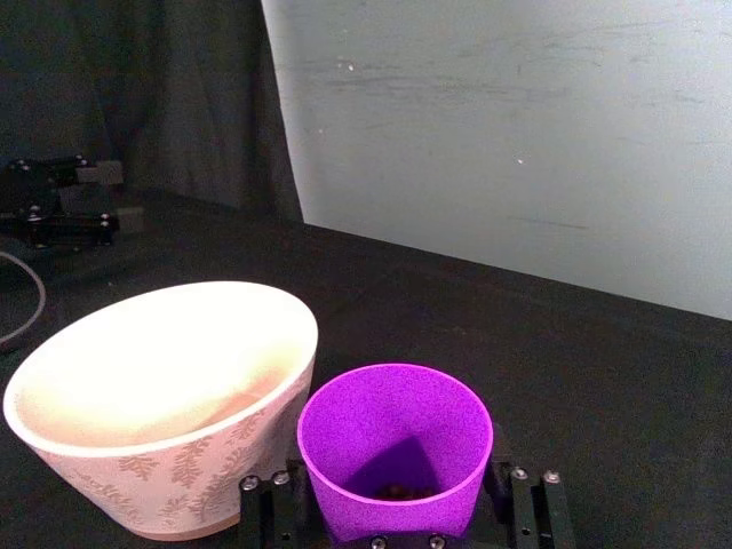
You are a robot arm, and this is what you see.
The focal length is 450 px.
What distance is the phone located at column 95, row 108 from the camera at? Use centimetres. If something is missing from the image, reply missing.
missing

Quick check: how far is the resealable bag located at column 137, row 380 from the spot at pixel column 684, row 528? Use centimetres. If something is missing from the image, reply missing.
missing

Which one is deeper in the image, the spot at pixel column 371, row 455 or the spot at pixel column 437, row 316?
The spot at pixel column 437, row 316

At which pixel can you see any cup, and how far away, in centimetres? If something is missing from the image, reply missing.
column 395, row 452, 16.4 cm

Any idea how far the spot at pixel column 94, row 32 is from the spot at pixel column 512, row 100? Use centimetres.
Roughly 67.0 cm

